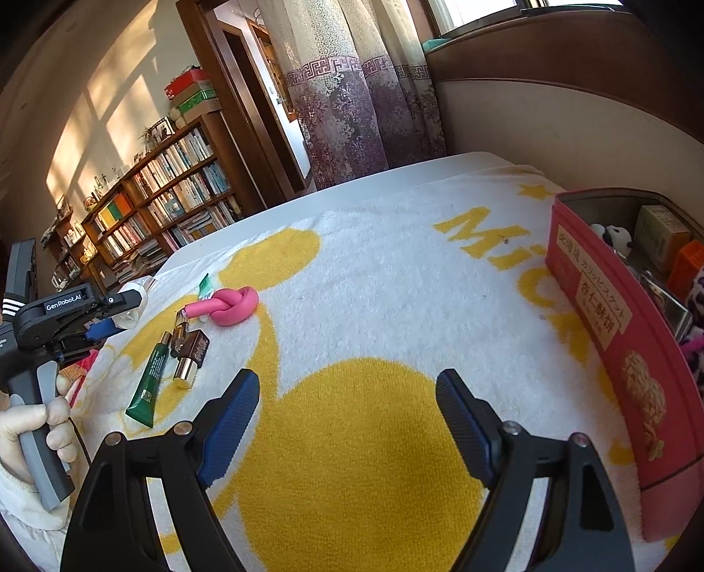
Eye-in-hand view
Question: The roll @ (141,295) is how far from the camera in centimetres?
Answer: Approximately 21.1 centimetres

Question: Say which is nearer to the lens: the spot at pixel (387,495) or the spot at pixel (467,226).
Answer: The spot at pixel (387,495)

Question: Can you measure the roll @ (141,295) to the spot at pixel (444,262) in centimetres?
Answer: Approximately 29.0 centimetres

Question: Let me know the depth of the spot at pixel (372,69). [centimetres]
Answer: Approximately 55.9 centimetres

Question: Need depth of the spot at pixel (444,262) from the camera. [centimetres]
Answer: Approximately 22.3 centimetres

Question: How much distance separates the camera from the spot at pixel (359,495) in centimetres?
Answer: Approximately 10.9 centimetres

Question: How far into the scene is the spot at pixel (464,159), counting from the camera in centimetres?
Answer: Approximately 42.6 centimetres

